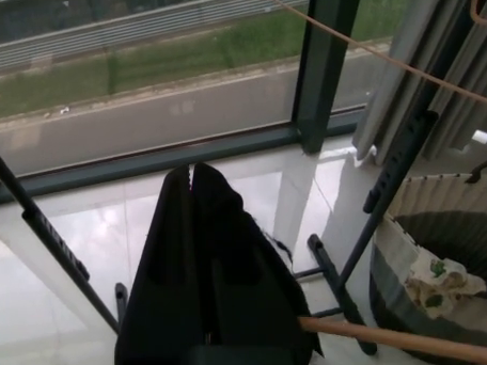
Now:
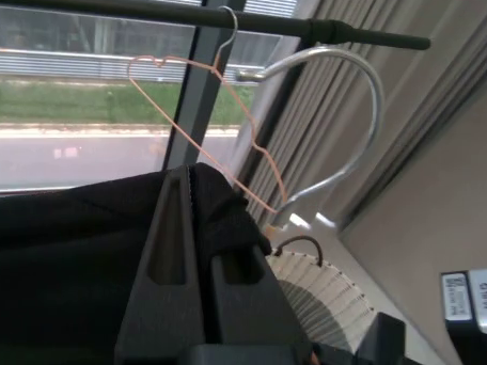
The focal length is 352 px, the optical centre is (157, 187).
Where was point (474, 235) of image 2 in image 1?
out of view
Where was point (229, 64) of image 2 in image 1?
out of view
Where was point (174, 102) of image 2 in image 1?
[290, 30]
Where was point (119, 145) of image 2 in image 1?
[235, 92]
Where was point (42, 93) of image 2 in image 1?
[151, 54]
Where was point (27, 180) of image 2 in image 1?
[151, 145]
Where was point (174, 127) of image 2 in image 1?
[294, 59]
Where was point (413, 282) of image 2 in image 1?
out of view
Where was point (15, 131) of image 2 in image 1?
[133, 99]
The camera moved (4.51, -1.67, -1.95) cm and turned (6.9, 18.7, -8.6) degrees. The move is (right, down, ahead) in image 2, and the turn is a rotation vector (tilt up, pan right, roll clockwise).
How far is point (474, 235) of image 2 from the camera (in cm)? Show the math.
Same point in image 1: out of view, so can't triangulate
Estimated depth ≈ 139.4 cm
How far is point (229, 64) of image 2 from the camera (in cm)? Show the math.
Same point in image 1: out of view, so can't triangulate
Estimated depth ≈ 138.9 cm
